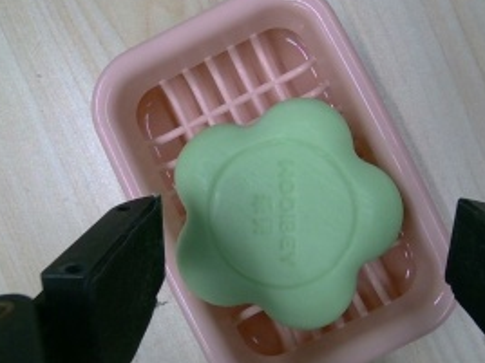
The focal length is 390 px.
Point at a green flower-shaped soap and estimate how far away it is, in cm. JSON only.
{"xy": [288, 210], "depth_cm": 10.2}
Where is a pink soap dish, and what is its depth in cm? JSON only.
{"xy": [129, 89], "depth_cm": 12.6}
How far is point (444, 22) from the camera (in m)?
0.15
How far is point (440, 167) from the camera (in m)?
0.15
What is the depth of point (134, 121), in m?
0.13
